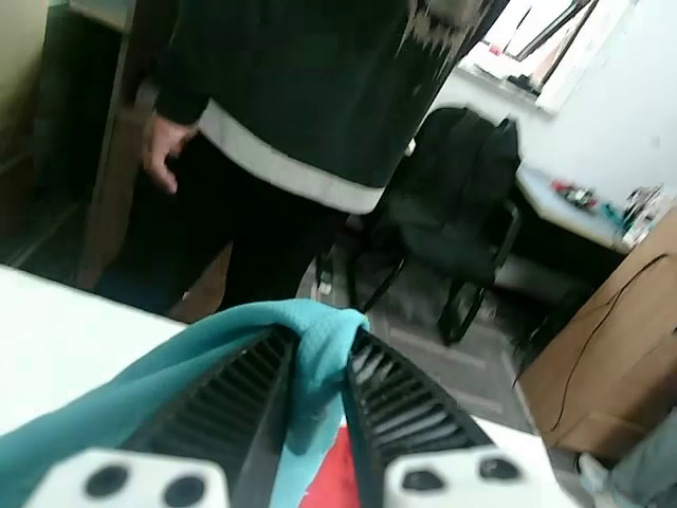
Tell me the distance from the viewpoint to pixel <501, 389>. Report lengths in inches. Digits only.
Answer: 79.3
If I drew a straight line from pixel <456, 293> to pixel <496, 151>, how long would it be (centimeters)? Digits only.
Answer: 69.5
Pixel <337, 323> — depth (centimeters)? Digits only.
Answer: 12.7
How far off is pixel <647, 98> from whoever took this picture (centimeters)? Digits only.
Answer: 252.7
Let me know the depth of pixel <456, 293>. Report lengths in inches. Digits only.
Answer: 92.1
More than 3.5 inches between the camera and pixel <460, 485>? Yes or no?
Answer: no
